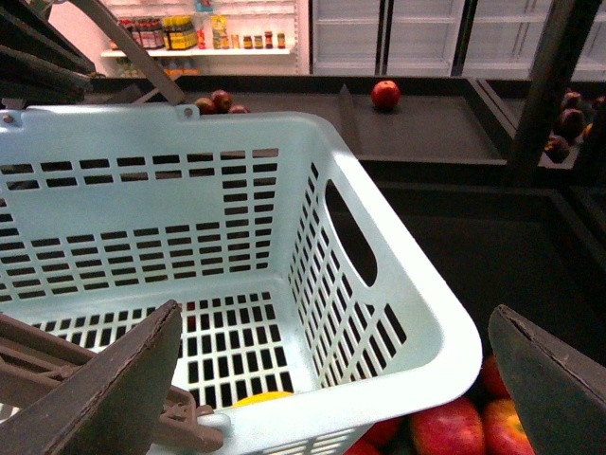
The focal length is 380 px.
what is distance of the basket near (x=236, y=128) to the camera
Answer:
The camera is 340 millimeters from the basket near (x=236, y=128).
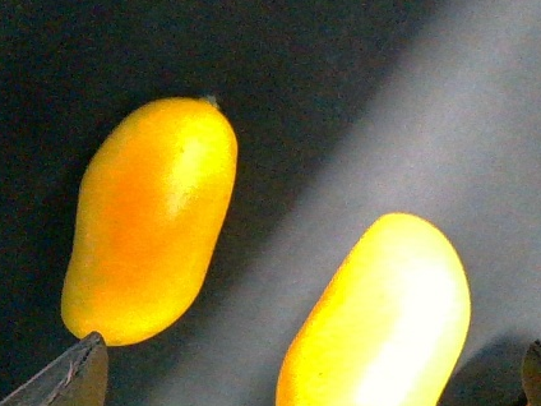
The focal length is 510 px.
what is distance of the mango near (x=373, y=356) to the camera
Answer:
The camera is 182 millimeters from the mango near (x=373, y=356).
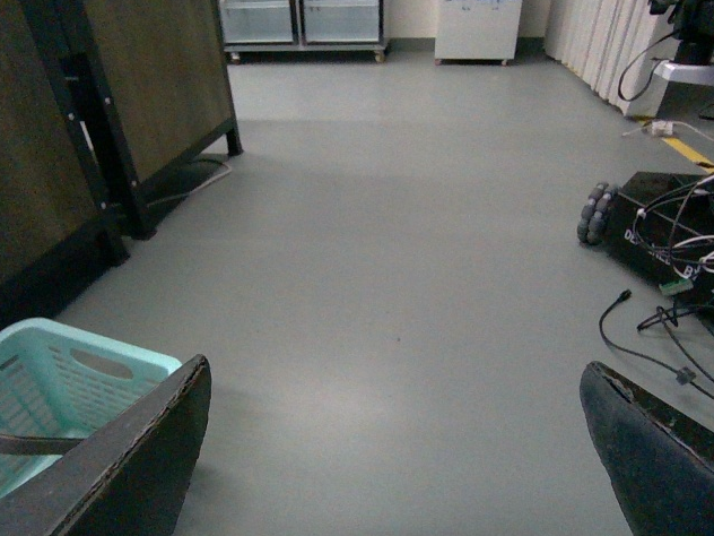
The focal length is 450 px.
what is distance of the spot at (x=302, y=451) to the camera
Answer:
The camera is 674 millimeters from the spot at (x=302, y=451).
